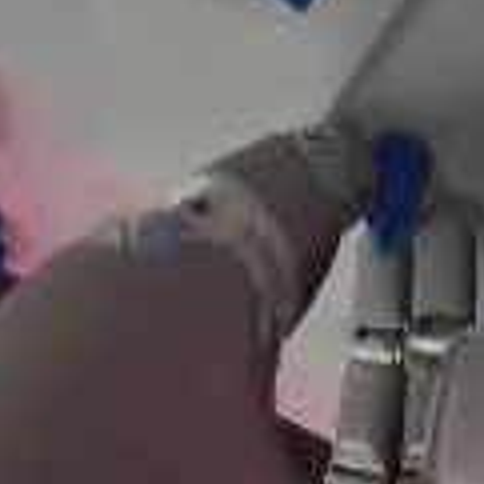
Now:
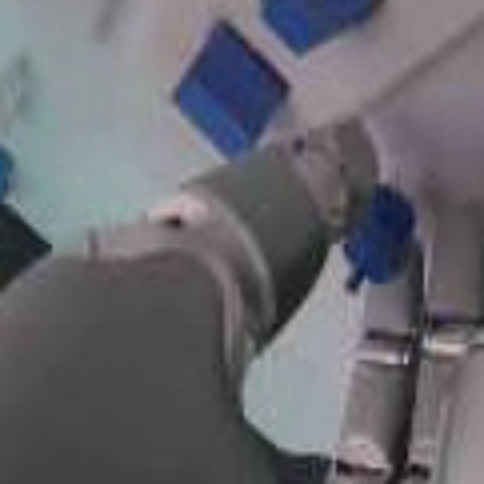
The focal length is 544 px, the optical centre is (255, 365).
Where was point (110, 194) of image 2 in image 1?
[118, 205]
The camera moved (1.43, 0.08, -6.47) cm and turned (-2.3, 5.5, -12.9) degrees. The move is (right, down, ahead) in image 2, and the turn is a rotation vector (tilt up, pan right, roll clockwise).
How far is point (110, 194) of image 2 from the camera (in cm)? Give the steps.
Match in image 1: (118, 205)
Lens distortion: too large to triangulate
Depth by eye ≈ 23.6 cm
